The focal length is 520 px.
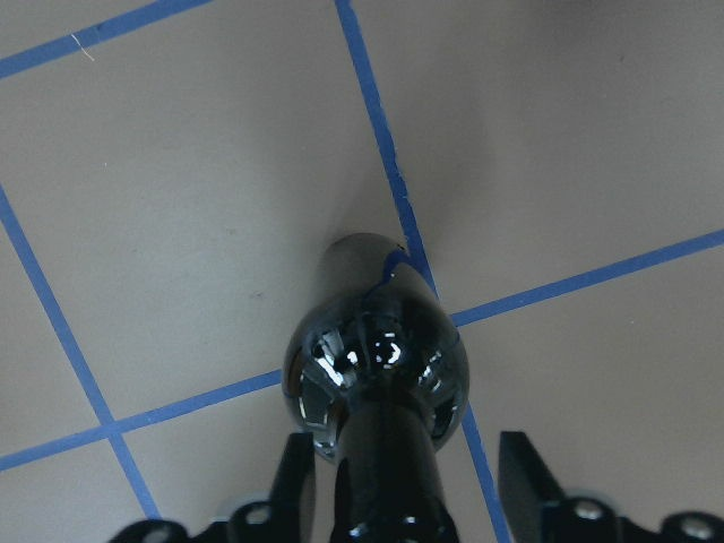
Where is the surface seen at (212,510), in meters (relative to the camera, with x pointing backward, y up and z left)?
(-0.390, -0.179, 0.115)

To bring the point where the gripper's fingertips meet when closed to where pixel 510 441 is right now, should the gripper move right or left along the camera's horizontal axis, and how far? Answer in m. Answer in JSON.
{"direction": "right", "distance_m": 0.029}

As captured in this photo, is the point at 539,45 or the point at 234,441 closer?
the point at 539,45

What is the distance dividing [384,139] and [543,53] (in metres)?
0.11

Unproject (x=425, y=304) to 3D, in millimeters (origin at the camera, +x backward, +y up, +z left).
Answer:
(-209, -14, -24)

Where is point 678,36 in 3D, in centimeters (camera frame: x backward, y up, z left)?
(-31.7, 14.3, -19.0)

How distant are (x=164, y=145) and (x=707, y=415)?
422mm

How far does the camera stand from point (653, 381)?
14.71 inches

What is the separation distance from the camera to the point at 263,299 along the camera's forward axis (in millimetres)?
350

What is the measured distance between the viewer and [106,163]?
12.82 inches

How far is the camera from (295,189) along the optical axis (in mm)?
333

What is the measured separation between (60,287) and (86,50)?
0.15 metres

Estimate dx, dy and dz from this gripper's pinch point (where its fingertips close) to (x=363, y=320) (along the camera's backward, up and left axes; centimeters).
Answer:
(-3.2, 4.0, 1.3)

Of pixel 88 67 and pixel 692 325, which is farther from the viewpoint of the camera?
pixel 692 325

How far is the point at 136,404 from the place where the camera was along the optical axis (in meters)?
0.37

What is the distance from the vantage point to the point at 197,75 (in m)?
0.31

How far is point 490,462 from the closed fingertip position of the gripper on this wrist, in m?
0.25

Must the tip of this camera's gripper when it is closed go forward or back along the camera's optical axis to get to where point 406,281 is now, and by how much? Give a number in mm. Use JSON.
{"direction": "forward", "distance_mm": 79}

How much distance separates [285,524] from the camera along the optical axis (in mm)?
111

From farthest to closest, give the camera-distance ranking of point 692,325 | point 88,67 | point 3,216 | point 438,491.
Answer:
point 692,325 → point 3,216 → point 88,67 → point 438,491

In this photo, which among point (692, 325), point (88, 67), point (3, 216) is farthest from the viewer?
point (692, 325)

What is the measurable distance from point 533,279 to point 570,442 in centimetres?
13.0

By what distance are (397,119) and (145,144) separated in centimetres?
15.7

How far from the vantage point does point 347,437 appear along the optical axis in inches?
6.06

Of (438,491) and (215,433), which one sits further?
(215,433)

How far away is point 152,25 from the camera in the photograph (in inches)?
12.08

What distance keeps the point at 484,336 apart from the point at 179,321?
0.683 ft
